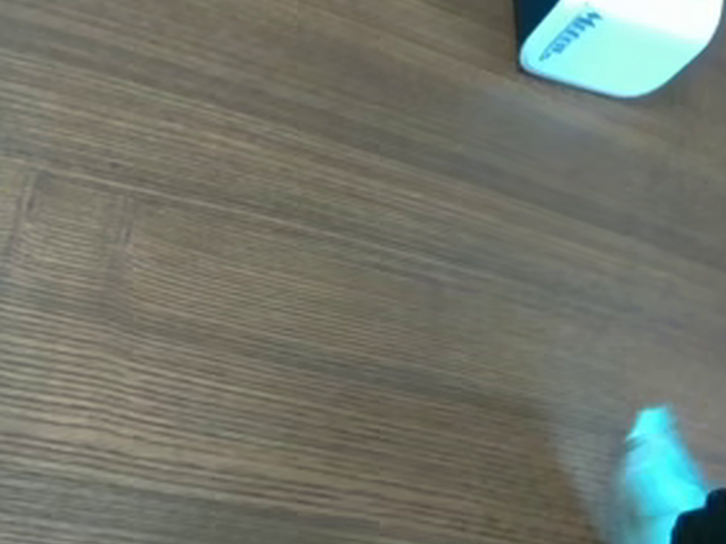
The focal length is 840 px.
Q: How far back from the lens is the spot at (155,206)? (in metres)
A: 0.311 metres
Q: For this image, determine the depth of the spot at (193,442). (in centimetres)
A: 29.0 centimetres
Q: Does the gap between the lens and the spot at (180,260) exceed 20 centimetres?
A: yep
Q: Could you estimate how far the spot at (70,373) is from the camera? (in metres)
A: 0.278 metres
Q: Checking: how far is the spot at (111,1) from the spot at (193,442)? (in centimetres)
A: 18.0 centimetres
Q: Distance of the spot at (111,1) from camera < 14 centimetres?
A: nope
